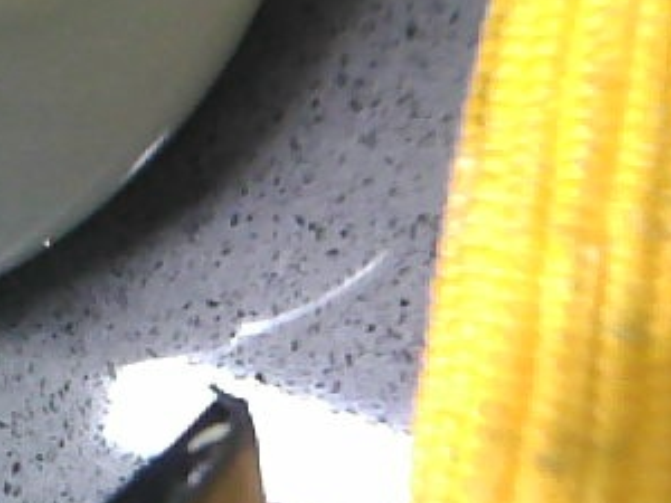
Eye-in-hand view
Give me the direct distance from the surface at 318,231 to the surface at 16,238.
roughly 2.3 in
In this picture, how far from the camera is the surface at 10,481?
roughly 10.3 in
Say the depth of the surface at 191,7.
roughly 8.2 in
Let me know the depth of the surface at 358,483.
roughly 9.0 in
Depth check: which is nearer the camera, the surface at 142,501 or the surface at 318,231?
the surface at 142,501
Which is further into the scene, the surface at 446,486 or the surface at 16,238?
the surface at 16,238
